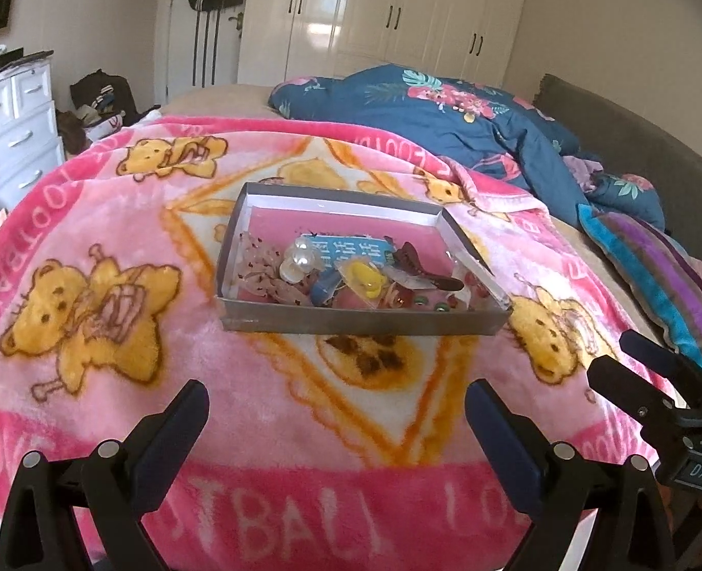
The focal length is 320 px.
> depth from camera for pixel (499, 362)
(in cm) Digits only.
30.1
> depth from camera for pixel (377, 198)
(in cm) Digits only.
45.0
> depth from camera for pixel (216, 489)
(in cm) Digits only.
15.6
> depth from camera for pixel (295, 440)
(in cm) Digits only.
20.2
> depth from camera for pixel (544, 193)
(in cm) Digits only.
70.0
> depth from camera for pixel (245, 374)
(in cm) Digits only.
23.3
